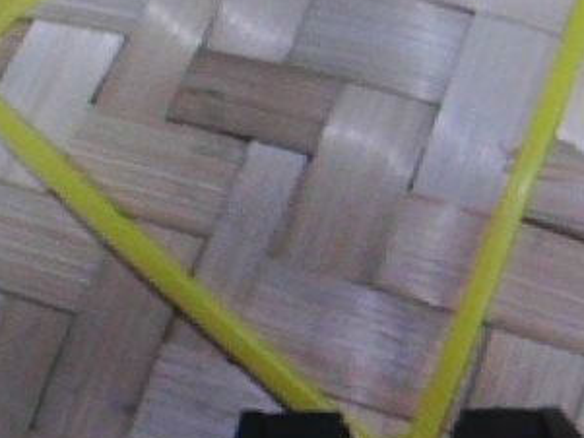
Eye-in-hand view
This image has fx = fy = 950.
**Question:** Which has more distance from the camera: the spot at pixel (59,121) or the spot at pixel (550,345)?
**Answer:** Probably the spot at pixel (59,121).

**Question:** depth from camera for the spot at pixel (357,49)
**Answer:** It's roughly 159 millimetres from the lens.

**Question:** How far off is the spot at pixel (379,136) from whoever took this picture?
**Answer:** 153 millimetres from the camera.

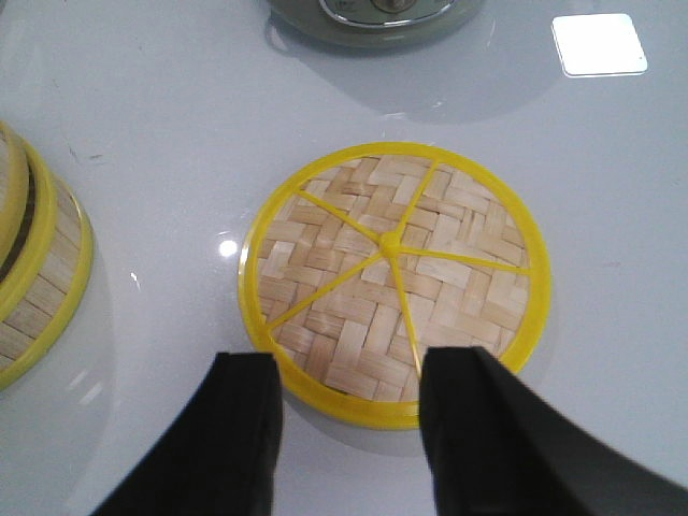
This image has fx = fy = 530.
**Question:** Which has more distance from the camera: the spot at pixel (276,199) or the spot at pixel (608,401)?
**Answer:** Probably the spot at pixel (276,199).

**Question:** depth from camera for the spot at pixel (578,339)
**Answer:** It's roughly 364 millimetres from the lens.

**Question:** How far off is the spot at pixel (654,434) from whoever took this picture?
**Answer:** 332 millimetres from the camera.

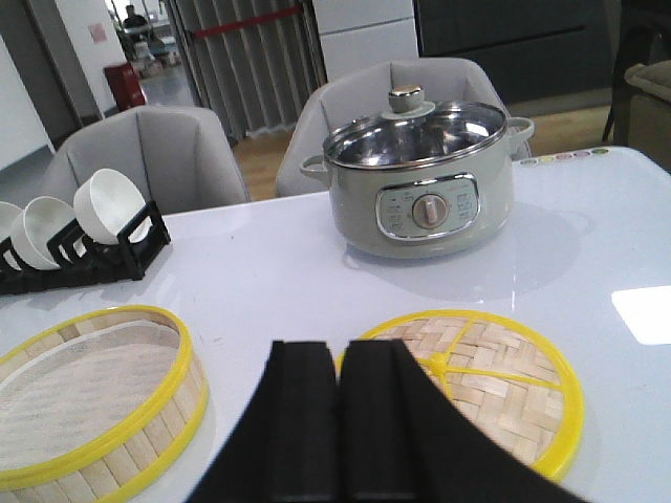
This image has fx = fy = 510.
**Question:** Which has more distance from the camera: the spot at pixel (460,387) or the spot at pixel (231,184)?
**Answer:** Probably the spot at pixel (231,184).

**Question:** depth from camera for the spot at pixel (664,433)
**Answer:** It's roughly 391 millimetres from the lens.

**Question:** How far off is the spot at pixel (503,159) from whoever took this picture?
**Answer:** 628 millimetres from the camera.

